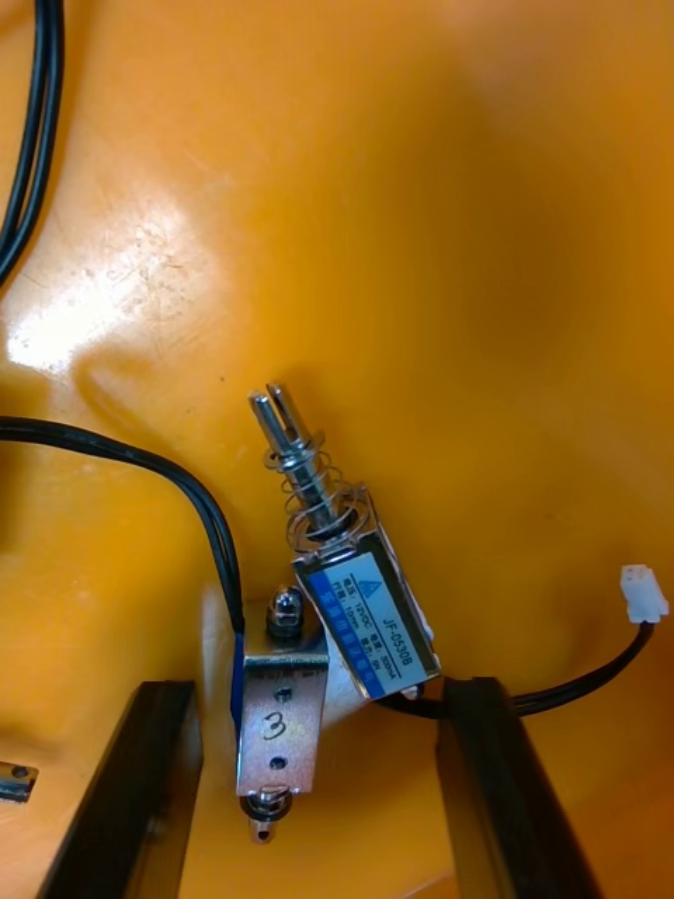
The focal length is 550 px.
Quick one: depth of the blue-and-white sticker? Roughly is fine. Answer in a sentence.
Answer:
From the viewpoint of this photo, the blue-and-white sticker is 8 cm away.
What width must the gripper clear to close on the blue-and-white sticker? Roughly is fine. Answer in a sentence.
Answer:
To fit around the blue-and-white sticker, the fingers should spread 1 cm.
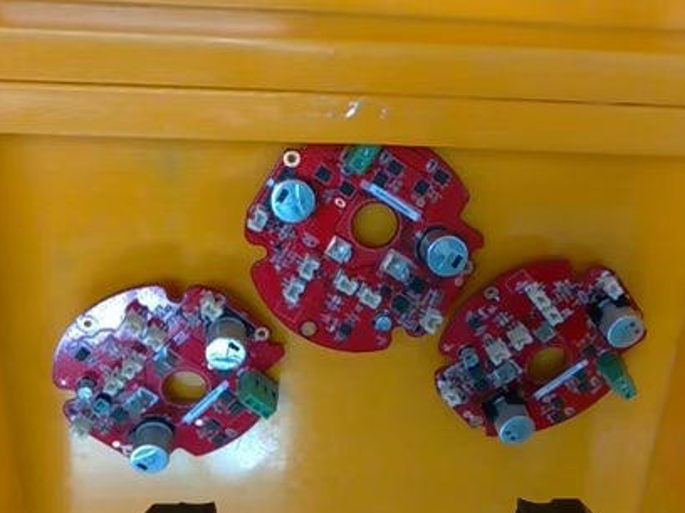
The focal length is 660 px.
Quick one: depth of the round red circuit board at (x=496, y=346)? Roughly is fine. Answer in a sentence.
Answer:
From the viewpoint of this photo, the round red circuit board at (x=496, y=346) is 28 cm away.
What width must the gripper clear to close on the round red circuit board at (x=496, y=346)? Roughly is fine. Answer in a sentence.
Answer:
To fit around the round red circuit board at (x=496, y=346), the fingers should spread 9 cm.
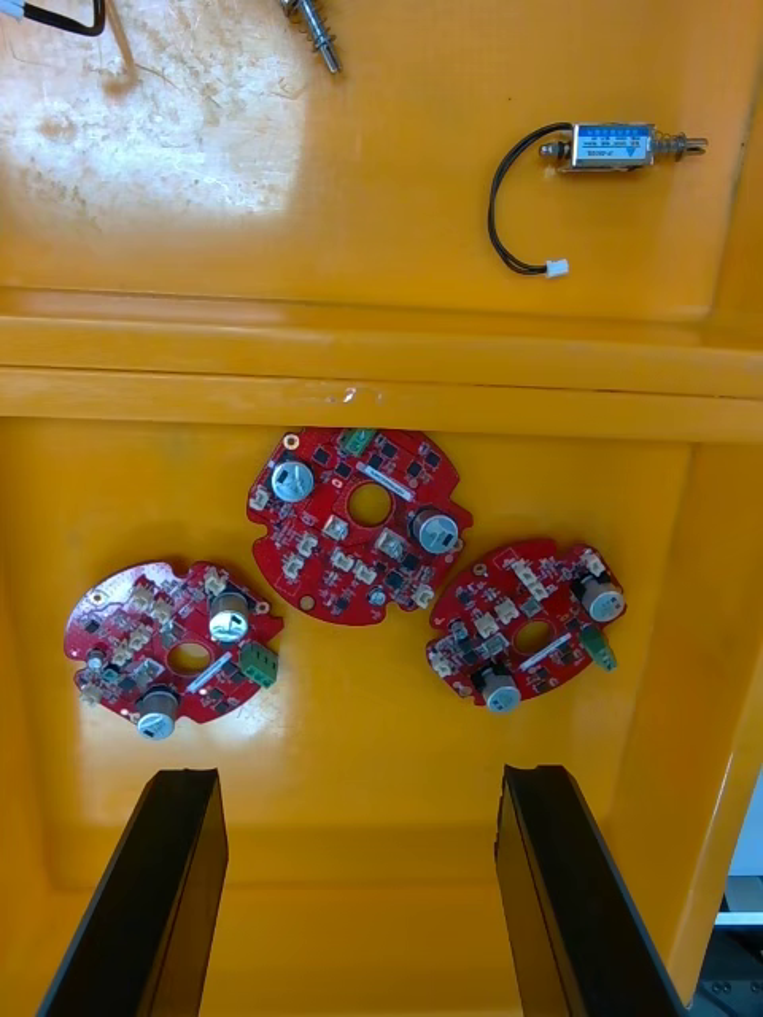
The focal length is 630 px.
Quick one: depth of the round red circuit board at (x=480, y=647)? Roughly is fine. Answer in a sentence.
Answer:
From the viewpoint of this photo, the round red circuit board at (x=480, y=647) is 29 cm away.
